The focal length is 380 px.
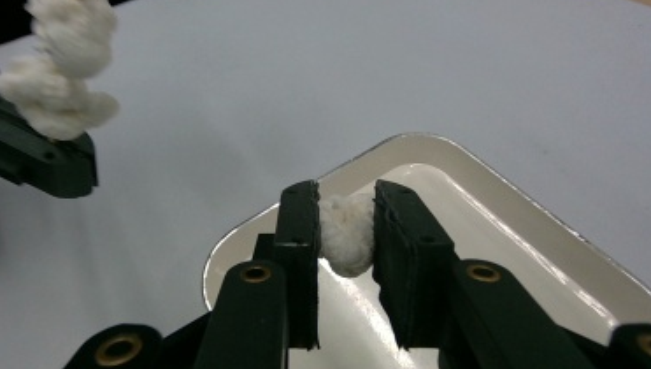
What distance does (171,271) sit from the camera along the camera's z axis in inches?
7.69

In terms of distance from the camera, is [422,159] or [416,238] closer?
[416,238]

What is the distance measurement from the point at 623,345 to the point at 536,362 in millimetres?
17

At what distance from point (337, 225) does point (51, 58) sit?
0.269 feet

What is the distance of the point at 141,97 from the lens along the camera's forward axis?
0.949 feet

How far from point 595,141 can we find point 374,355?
17.6 centimetres

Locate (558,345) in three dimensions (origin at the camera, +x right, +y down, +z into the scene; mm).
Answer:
(32, 22, 53)

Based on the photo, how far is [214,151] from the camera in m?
0.25

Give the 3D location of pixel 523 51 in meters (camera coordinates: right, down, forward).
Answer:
(0.143, -0.095, 0.279)

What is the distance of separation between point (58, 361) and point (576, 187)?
0.888 feet

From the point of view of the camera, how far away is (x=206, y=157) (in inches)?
9.58

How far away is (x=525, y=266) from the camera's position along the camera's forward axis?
7.01 inches

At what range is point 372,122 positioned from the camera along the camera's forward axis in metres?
0.25

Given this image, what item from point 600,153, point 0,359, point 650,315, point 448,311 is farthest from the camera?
point 600,153

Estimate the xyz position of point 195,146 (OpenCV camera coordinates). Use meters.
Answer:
(-0.086, -0.025, 0.250)

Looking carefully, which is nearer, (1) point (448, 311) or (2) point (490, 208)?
(1) point (448, 311)

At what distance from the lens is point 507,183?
186 mm

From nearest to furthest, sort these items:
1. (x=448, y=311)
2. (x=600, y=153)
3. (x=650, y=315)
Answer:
(x=448, y=311), (x=650, y=315), (x=600, y=153)

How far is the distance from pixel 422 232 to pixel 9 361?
20.8 cm

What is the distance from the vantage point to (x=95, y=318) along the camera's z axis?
182mm

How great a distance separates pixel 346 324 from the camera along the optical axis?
169 millimetres

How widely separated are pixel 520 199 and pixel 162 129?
0.23 meters

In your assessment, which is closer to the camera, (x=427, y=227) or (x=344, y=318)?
(x=427, y=227)
